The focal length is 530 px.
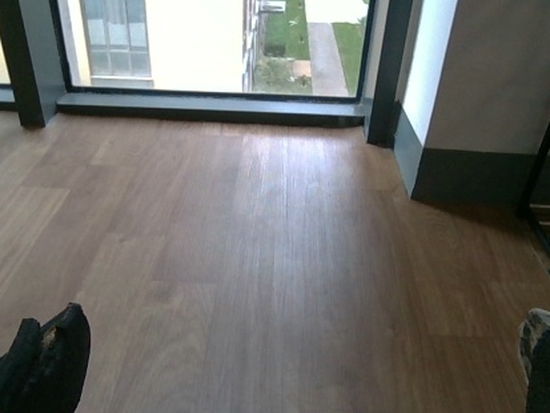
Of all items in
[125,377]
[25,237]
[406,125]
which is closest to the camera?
[125,377]

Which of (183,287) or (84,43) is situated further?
(84,43)

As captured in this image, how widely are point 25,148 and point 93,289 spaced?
577mm

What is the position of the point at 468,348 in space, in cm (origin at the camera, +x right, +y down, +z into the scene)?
(26.2, 19.3, 73.0)

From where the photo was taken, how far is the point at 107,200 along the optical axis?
3.366 feet

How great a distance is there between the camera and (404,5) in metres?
1.127

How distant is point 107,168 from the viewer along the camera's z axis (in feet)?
3.739

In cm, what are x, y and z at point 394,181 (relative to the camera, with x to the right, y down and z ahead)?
(25.4, -5.2, 114.3)

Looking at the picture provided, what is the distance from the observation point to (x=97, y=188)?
3.484 feet

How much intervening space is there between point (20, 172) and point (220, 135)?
0.469m

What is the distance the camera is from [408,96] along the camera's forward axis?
116.9 centimetres

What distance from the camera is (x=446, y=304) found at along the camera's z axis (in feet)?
2.631

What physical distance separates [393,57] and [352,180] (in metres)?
0.295

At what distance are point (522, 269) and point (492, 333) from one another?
178 mm

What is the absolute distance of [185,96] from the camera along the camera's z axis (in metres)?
1.456

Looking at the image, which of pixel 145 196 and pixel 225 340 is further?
pixel 145 196

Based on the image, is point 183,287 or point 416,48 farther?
point 416,48

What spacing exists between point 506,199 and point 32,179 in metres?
0.962

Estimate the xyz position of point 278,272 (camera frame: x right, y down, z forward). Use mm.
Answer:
(6, 105, 850)

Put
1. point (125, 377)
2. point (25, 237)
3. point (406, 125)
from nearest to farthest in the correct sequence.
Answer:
point (125, 377) < point (25, 237) < point (406, 125)

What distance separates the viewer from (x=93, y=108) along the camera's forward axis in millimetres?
1403

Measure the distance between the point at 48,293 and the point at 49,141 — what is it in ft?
1.901

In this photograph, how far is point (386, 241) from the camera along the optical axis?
0.940 m
